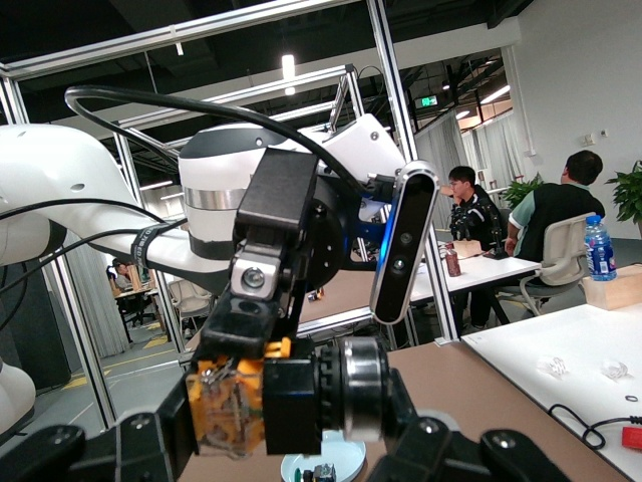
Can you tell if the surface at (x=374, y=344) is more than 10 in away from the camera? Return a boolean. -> False
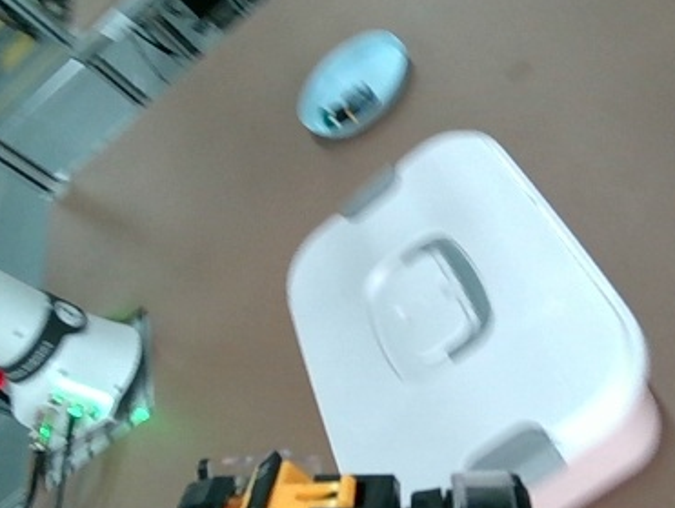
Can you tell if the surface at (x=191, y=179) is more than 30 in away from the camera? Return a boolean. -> True
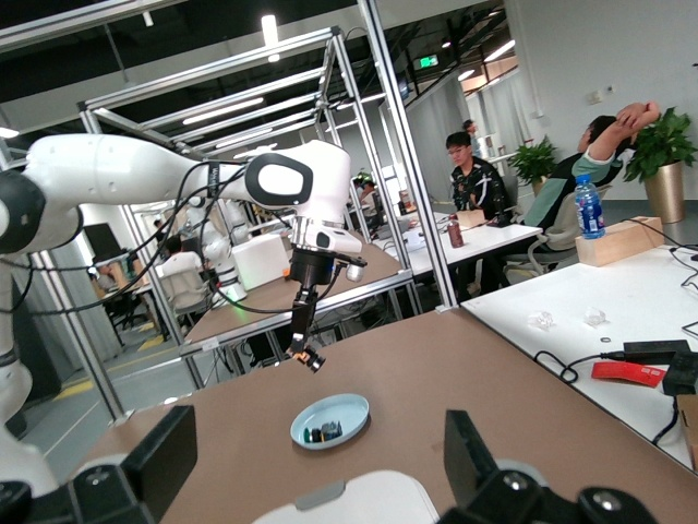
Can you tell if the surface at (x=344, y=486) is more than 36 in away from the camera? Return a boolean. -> False
